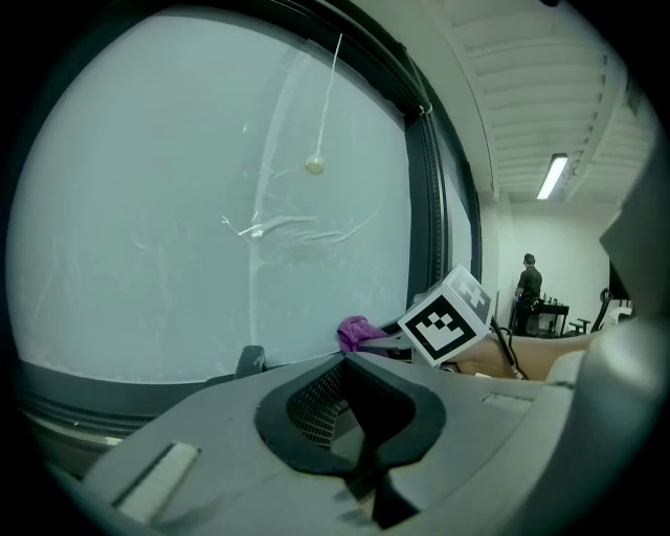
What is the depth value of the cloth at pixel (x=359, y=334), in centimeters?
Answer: Looking through the camera, the cloth at pixel (x=359, y=334) is about 24.8 cm away.
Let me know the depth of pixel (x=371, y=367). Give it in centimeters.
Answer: Pixel (x=371, y=367) is at a depth of 8.2 cm.
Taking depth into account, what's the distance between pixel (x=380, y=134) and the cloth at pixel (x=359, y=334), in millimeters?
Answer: The distance from pixel (x=380, y=134) to the cloth at pixel (x=359, y=334) is 475 mm.
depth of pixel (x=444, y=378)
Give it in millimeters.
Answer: The camera sees pixel (x=444, y=378) at a depth of 61 mm.
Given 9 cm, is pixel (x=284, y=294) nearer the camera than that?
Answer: No.
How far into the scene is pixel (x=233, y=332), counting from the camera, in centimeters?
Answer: The distance from the camera to pixel (x=233, y=332) is 16.2 cm.
